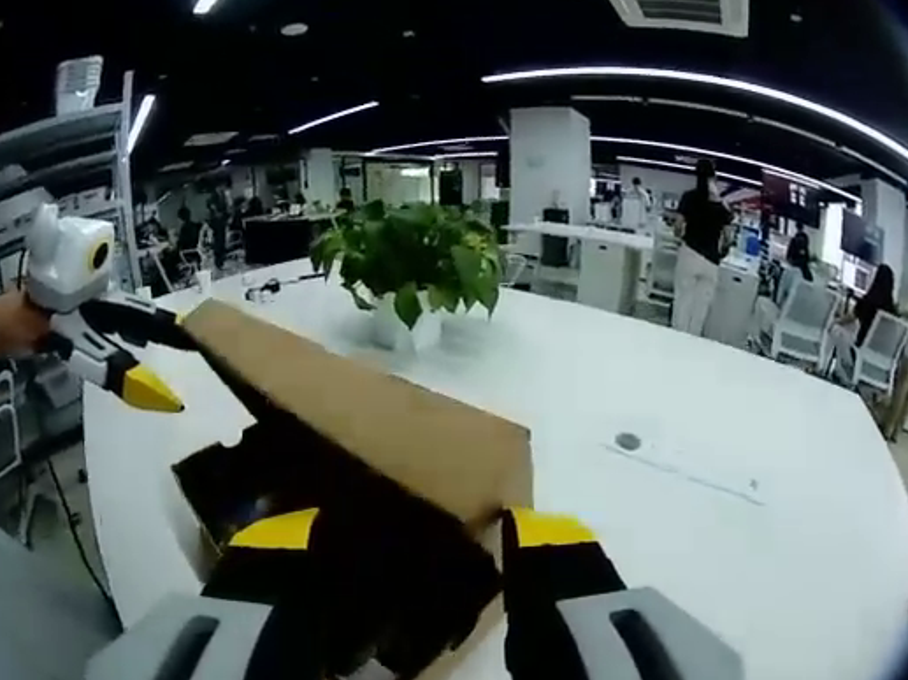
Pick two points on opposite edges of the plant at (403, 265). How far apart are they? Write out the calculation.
Physical span ≈ 34.7 cm
Opposite edges: (313, 262), (499, 269)
Span in pixels = √((499 - 313)² + (269 - 262)²) = 186 px
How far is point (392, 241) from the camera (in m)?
0.59
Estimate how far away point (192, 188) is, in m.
5.19
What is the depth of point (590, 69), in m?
2.65
